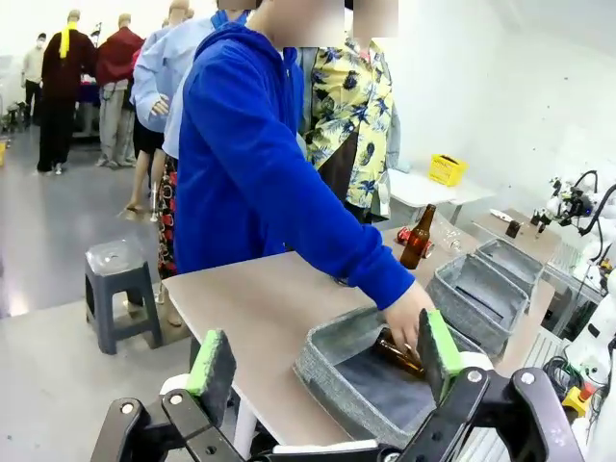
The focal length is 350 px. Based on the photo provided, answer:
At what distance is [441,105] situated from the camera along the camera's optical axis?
2.94 meters

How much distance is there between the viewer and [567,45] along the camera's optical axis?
242.5 cm

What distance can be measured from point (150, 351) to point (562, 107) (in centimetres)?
393.3

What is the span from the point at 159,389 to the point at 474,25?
3.76 m

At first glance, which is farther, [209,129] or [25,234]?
[25,234]

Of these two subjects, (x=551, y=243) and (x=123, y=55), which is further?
(x=123, y=55)

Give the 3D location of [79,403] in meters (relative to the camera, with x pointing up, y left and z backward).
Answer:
(-0.683, 0.933, -1.091)

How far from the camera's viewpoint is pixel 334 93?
109.5 cm

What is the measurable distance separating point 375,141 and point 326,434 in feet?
3.32

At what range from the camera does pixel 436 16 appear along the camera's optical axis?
2.40 metres

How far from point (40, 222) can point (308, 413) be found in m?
2.62

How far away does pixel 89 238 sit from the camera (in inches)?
83.60

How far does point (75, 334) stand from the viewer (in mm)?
1393

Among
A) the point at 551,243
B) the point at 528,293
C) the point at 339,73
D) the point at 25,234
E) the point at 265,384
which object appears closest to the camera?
the point at 265,384

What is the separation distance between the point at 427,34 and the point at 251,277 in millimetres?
2696

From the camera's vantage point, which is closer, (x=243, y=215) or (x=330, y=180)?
(x=243, y=215)

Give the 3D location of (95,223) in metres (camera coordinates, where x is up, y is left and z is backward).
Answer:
(0.094, 1.602, -2.303)

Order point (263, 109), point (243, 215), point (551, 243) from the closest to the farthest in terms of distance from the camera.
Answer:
point (263, 109), point (243, 215), point (551, 243)

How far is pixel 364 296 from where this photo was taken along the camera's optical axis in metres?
0.78

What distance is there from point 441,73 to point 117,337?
312.6 cm

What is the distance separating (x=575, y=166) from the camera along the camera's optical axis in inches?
105.06

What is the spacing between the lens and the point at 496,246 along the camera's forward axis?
1167mm

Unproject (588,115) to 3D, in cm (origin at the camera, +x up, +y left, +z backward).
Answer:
(117.6, -272.1, -245.3)
